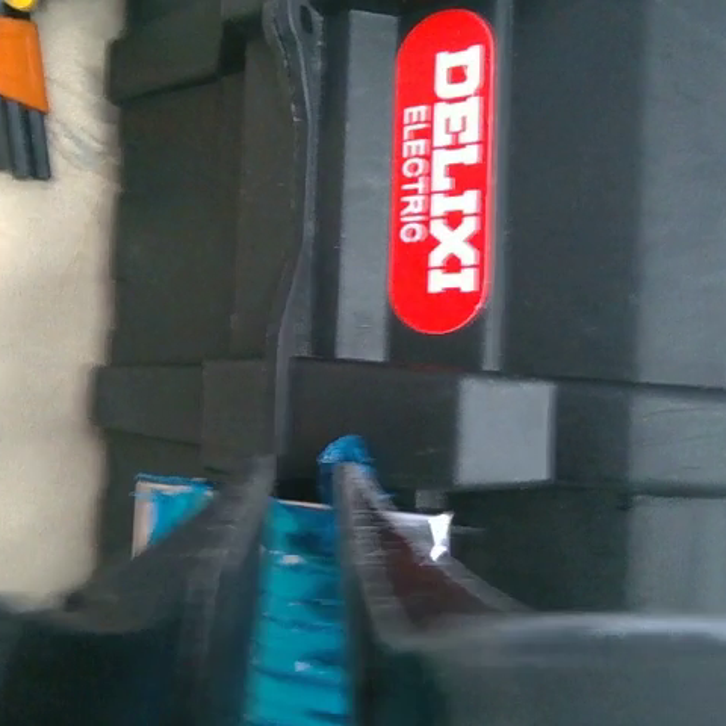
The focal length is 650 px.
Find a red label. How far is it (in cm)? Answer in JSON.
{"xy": [446, 99], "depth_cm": 16.5}
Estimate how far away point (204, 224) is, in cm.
20.9
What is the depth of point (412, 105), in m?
0.170
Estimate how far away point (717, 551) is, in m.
0.151
